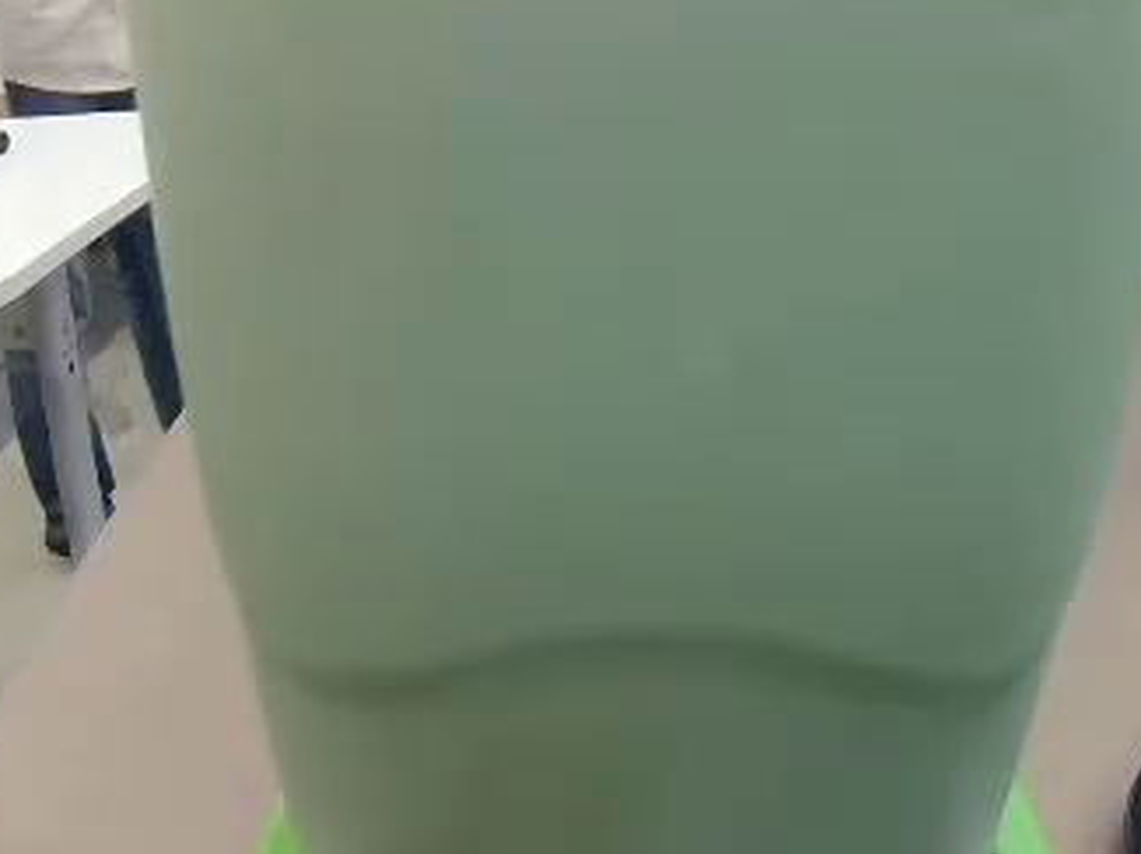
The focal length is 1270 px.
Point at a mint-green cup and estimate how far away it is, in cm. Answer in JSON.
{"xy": [638, 523], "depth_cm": 6.9}
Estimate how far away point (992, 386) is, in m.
0.07
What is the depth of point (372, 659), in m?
0.08
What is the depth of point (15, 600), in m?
1.92
